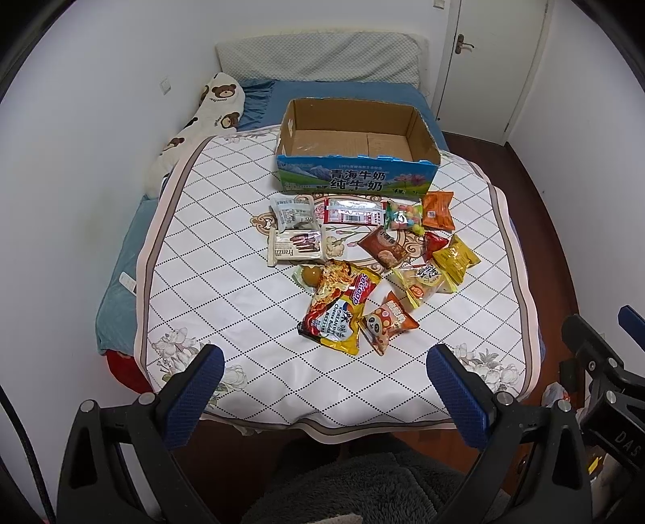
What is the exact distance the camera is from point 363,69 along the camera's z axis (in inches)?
51.65

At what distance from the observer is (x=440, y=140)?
1.06m

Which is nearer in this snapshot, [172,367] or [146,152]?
[172,367]

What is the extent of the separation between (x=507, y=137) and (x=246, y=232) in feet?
8.66

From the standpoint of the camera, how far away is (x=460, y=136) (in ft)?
5.89

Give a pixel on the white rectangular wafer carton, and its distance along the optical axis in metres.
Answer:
[296,248], 0.408 metres

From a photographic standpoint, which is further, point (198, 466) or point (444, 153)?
point (198, 466)

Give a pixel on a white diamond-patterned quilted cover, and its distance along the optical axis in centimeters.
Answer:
(242, 306), 38.0 centimeters

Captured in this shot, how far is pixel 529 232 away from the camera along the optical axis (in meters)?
1.35

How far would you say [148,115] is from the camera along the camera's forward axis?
2.653 ft

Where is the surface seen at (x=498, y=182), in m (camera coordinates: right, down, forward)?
(1.418, -0.743, 1.545)

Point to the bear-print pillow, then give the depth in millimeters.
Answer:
(202, 121), 1097 millimeters

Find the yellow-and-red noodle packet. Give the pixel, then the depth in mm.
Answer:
(343, 306), 362 mm

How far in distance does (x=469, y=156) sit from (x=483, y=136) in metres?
0.45

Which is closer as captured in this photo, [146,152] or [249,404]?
[249,404]

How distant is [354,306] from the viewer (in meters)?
0.36

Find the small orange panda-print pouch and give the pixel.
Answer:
(387, 325)

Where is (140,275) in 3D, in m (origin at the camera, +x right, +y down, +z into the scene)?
(-0.350, 0.004, 0.376)

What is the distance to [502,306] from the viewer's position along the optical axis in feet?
1.20

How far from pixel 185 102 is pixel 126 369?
1483mm

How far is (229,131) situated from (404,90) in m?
1.21

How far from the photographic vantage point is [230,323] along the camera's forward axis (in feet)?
1.20
